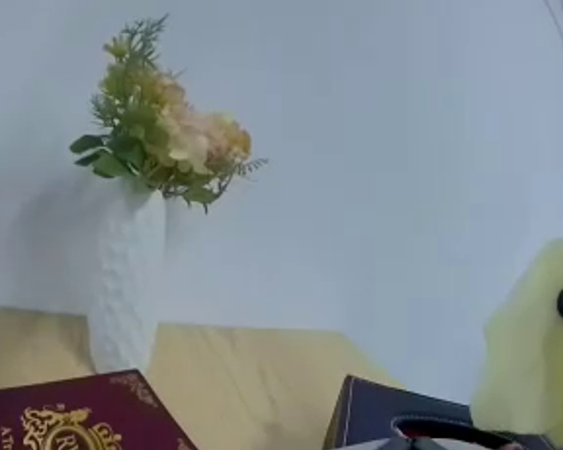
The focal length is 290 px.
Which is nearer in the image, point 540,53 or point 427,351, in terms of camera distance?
point 427,351

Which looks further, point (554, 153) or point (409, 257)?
point (554, 153)

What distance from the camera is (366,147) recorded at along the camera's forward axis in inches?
23.20

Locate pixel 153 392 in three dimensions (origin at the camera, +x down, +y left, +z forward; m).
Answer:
(0.131, 0.117, 0.236)

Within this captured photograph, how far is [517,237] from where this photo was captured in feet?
2.890

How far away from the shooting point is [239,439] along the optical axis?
25.2 centimetres

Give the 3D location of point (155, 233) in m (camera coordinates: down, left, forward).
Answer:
(0.006, 0.123, 0.307)

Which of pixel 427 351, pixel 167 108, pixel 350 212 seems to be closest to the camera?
pixel 167 108

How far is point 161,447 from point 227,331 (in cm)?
31.7

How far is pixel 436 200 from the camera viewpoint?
684mm

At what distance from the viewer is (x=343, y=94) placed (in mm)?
556

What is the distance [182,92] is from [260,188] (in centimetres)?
22.2

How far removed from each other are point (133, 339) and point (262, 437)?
0.162 m

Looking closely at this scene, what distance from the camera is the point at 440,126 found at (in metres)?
0.658

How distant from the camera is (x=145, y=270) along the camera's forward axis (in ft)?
0.986

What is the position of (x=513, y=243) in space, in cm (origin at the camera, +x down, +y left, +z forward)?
(3.2, -84.0, 87.1)

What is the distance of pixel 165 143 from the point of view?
0.950 ft

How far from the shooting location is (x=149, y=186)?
0.296 metres

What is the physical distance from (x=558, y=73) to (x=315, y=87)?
1215mm

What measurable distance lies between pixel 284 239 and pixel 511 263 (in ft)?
3.007

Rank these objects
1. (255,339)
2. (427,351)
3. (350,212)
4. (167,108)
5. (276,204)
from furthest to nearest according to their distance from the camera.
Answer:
(427,351) → (350,212) → (276,204) → (255,339) → (167,108)

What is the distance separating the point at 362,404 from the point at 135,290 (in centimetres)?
23.5

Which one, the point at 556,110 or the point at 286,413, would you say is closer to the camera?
the point at 286,413
